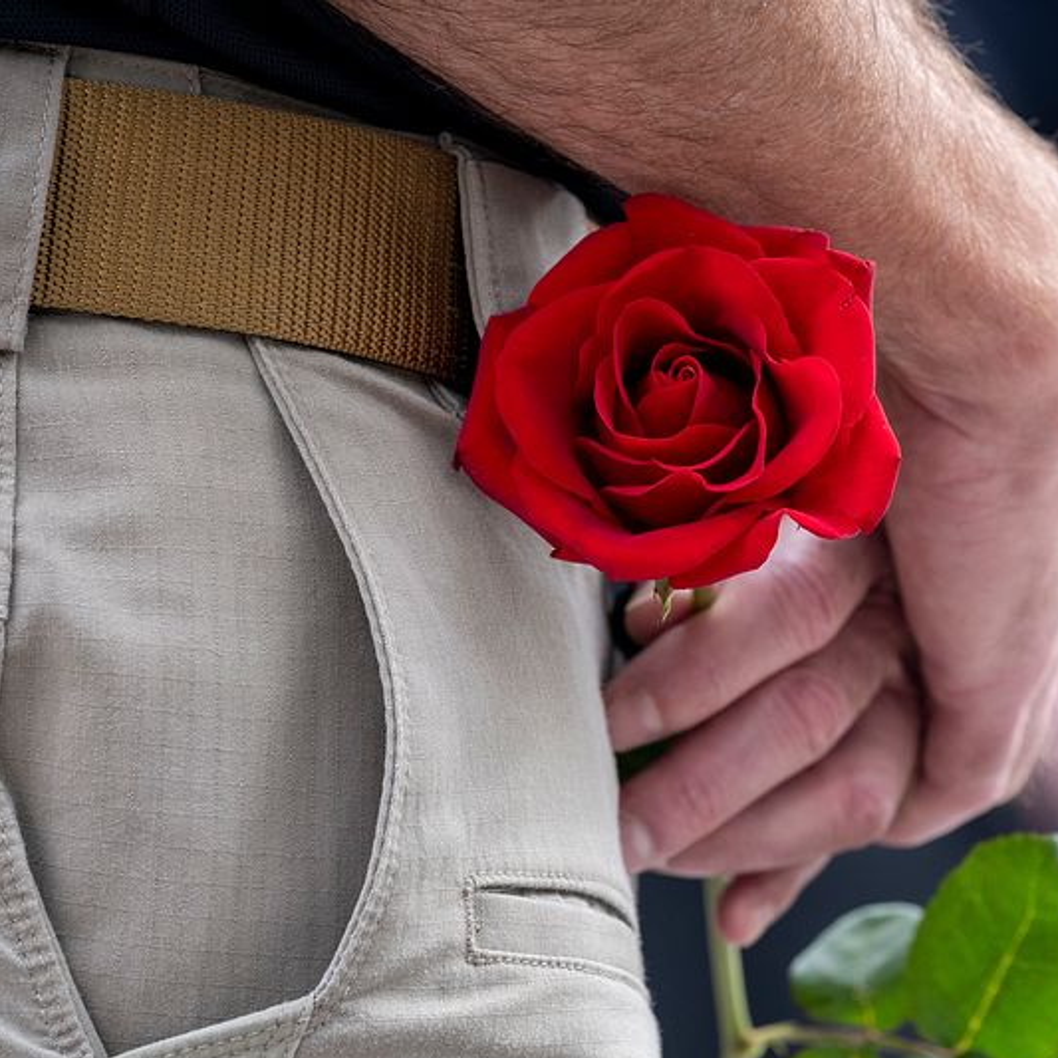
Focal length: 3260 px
Question: To grasp the red rose at column 683, row 397, what opening width is needed (millimeters)?
Answer: 78 millimeters

Question: What depth would a depth sensor at the camera report for the red rose at column 683, row 397 (millimeters)?
Answer: 610 millimeters

